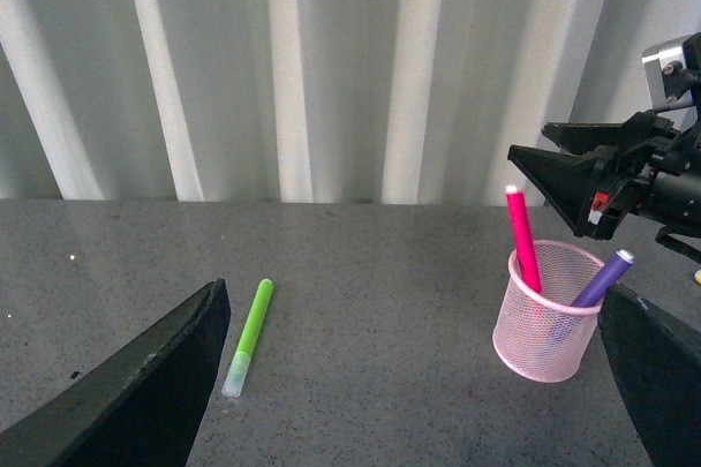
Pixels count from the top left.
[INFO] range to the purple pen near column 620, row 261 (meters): 0.354
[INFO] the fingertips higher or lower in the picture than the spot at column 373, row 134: lower
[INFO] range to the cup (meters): 0.379
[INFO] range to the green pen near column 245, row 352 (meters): 0.410
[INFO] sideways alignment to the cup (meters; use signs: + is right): 0.135
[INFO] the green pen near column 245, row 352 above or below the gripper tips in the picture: below
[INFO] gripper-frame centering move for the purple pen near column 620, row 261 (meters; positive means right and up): [0.187, -0.146]
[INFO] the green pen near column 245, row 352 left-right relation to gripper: left
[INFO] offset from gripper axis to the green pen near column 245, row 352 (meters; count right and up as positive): [-0.119, -0.250]
